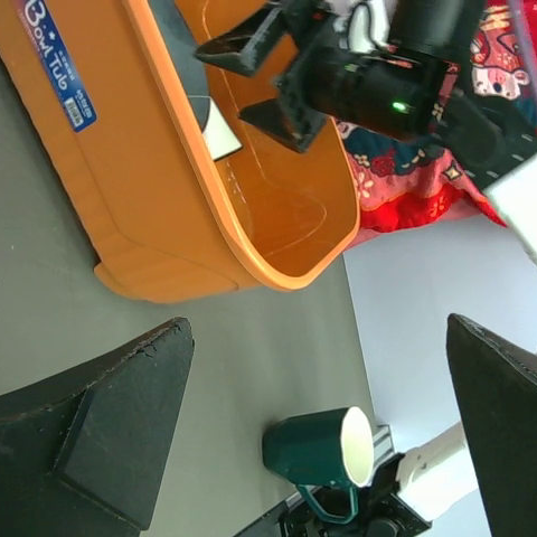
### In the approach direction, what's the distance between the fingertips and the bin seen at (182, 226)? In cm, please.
12.9

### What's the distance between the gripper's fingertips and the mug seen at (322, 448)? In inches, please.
14.2

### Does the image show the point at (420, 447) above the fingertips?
no

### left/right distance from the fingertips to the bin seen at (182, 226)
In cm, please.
9.1 to the left

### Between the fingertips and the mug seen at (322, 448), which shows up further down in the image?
the mug seen at (322, 448)

